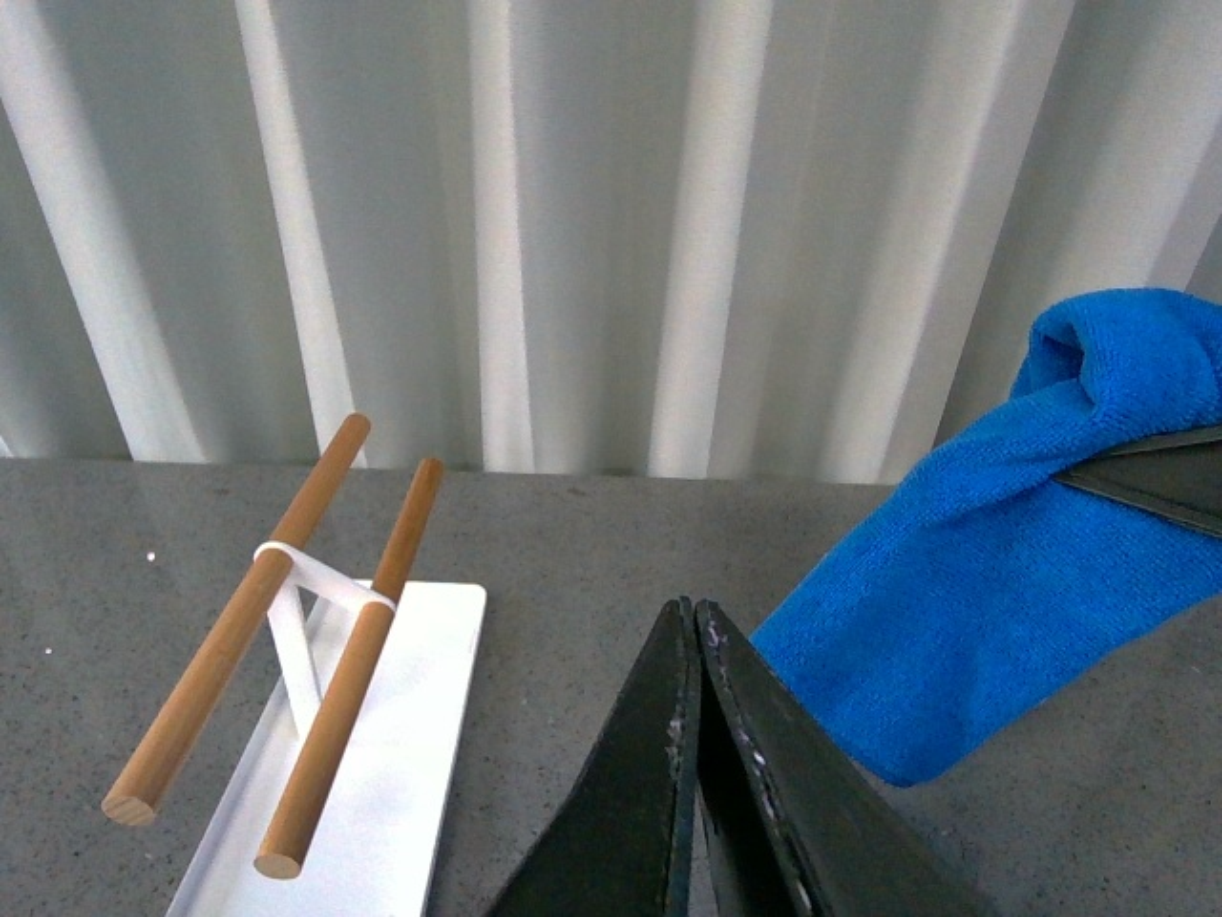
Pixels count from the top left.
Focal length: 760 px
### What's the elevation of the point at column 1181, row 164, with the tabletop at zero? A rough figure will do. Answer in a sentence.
Its height is 28 centimeters.

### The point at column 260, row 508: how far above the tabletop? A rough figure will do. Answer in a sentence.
Its height is 0 centimeters.

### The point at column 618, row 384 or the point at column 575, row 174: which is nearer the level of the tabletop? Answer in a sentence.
The point at column 618, row 384 is lower.

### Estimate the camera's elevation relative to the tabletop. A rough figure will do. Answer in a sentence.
The camera is at 34 centimeters.

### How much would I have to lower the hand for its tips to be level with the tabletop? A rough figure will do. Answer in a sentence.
I'd estimate 27 centimeters.

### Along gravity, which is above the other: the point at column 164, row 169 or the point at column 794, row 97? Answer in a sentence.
It's the point at column 794, row 97.

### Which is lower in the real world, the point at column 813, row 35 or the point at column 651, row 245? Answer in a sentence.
It's the point at column 651, row 245.

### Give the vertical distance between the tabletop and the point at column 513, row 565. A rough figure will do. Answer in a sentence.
Its height is 0 centimeters.

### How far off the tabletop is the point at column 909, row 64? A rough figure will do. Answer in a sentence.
It's 33 centimeters up.

